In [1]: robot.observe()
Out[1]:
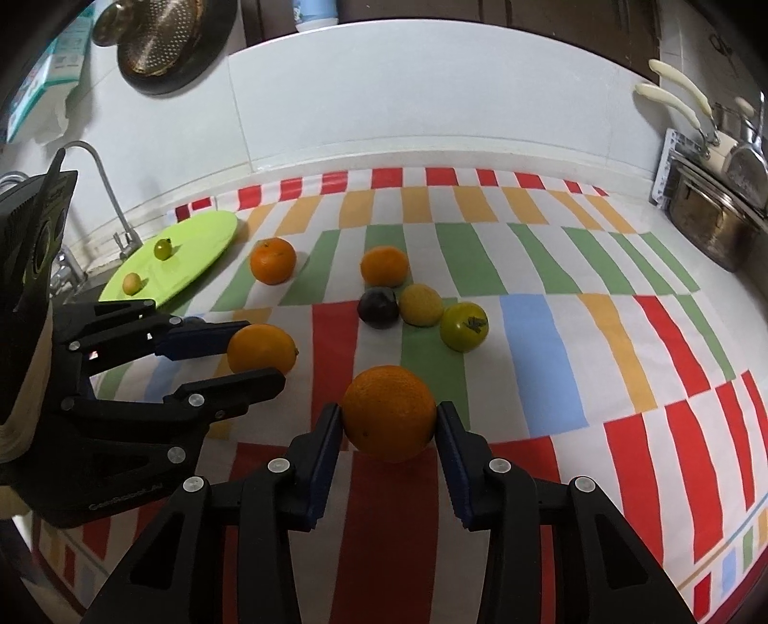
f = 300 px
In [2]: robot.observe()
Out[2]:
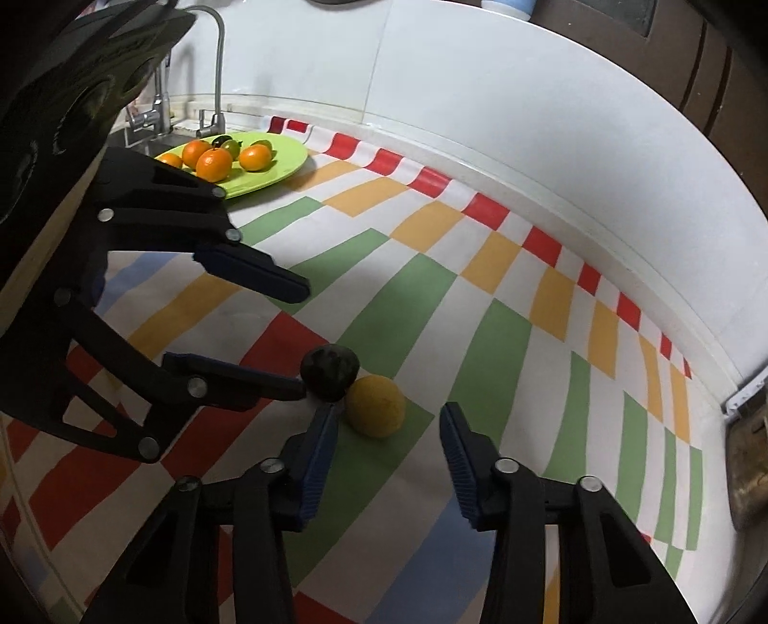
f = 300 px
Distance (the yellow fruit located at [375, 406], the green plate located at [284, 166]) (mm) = 267
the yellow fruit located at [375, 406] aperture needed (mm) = 28
